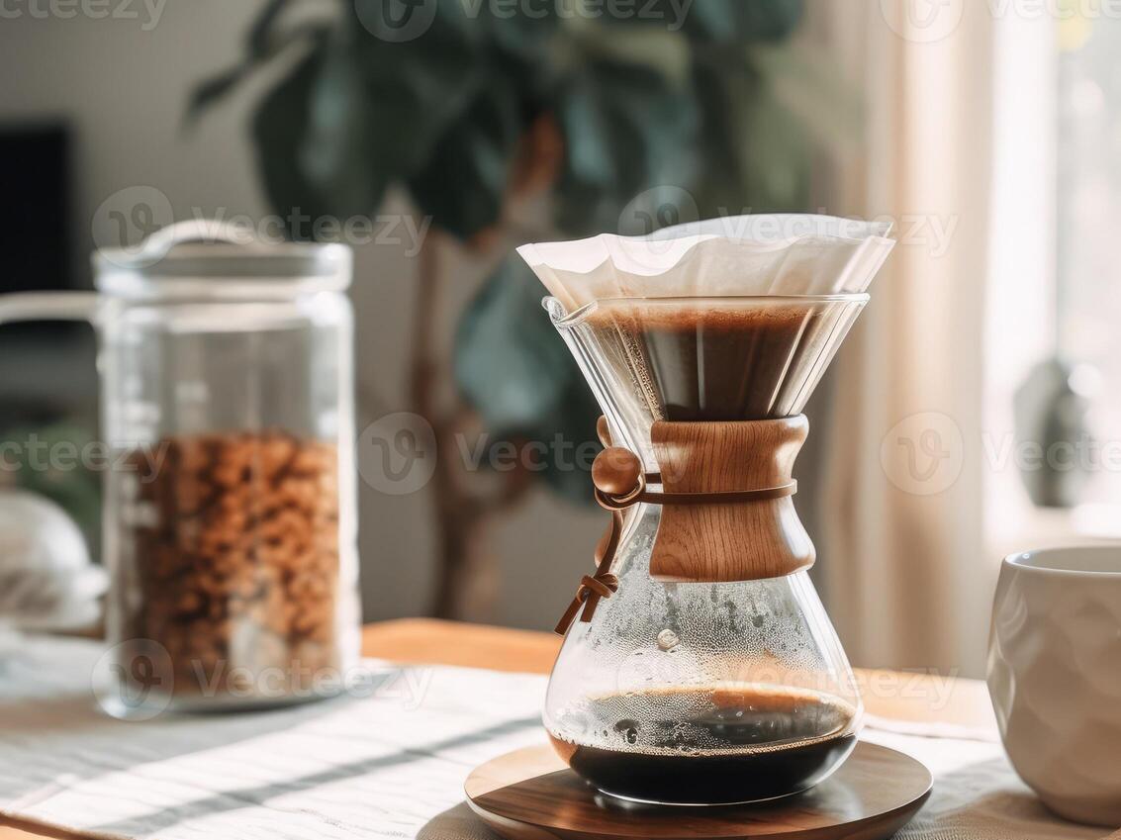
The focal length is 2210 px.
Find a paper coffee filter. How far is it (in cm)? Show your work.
Location: (718, 260)
Edges: (532, 269), (893, 246)
Span in pixels = sqrt((893 - 532)^2 + (269 - 246)^2) = 362 px
Physical span: about 14.3 cm
Distance = focal length * physical span / span in pixels = 2210 * 14.3 / 362 = 87.3 cm
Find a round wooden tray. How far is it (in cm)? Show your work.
Location: (696, 833)
Edges: (482, 815), (922, 802)
Span in pixels = sqrt((922 - 482)^2 + (815 - 802)^2) = 440 px
Physical span: about 17.2 cm
Distance = focal length * physical span / span in pixels = 2210 * 17.2 / 440 = 86.4 cm
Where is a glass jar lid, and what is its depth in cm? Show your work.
Location: (220, 266)
Edges: (92, 263), (351, 266)
Span in pixels = sqrt((351 - 92)^2 + (266 - 263)^2) = 259 px
Physical span: about 13.8 cm
Distance = focal length * physical span / span in pixels = 2210 * 13.8 / 259 = 117.8 cm
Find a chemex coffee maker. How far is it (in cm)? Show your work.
Location: (704, 509)
Edges: (696, 801), (713, 222)
Span in pixels = sqrt((713 - 696)^2 + (801 - 222)^2) = 579 px
Physical span: about 23.0 cm
Distance = focal length * physical span / span in pixels = 2210 * 23.0 / 579 = 87.8 cm
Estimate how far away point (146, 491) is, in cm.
115.8
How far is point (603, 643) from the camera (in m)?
0.883
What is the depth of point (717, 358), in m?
0.870
